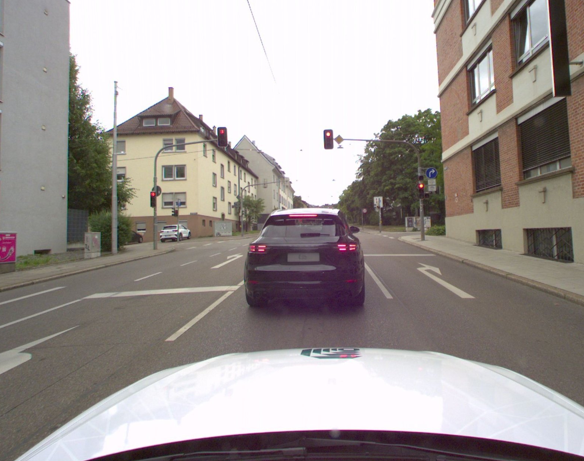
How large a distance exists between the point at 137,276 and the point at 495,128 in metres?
13.2

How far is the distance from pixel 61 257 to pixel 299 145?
15.2m

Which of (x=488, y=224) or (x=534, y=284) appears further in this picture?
(x=488, y=224)

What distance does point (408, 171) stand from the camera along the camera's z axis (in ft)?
131

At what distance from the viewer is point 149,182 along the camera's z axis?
128ft

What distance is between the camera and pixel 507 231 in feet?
40.3

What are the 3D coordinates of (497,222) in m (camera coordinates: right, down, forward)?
(7.85, -0.29, 13.02)

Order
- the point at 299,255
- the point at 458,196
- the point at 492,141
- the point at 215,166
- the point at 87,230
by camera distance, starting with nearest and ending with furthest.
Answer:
the point at 299,255
the point at 492,141
the point at 458,196
the point at 87,230
the point at 215,166

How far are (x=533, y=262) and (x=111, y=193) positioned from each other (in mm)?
21178

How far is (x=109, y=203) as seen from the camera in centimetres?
2238

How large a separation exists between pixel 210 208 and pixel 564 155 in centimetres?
3710

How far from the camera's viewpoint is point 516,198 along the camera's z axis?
1157 centimetres

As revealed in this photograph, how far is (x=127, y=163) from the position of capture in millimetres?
39360

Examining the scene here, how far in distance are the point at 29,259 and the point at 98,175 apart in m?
7.99

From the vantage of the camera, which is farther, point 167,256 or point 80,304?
point 167,256

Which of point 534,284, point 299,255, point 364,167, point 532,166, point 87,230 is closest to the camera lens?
point 299,255

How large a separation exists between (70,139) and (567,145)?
24118 millimetres

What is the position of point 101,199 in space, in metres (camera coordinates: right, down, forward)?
(-10.49, -1.77, 21.07)

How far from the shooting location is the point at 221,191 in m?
46.5

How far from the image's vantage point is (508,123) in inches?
468

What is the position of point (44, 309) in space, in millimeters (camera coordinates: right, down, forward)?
(-4567, 1424, 7265)

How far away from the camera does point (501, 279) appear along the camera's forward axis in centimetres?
800

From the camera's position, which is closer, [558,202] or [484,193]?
[558,202]
